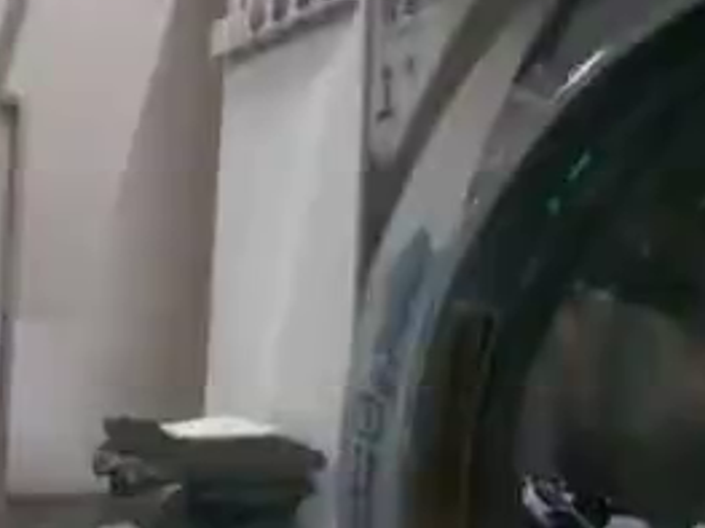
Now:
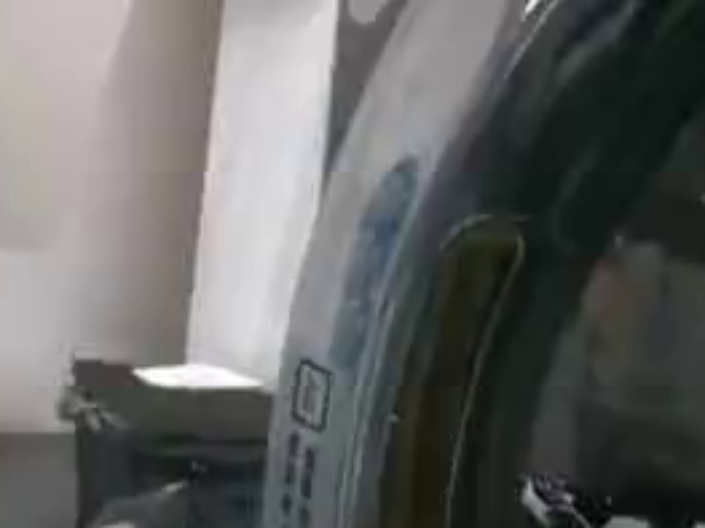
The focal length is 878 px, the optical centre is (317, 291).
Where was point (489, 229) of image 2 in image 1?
[477, 304]
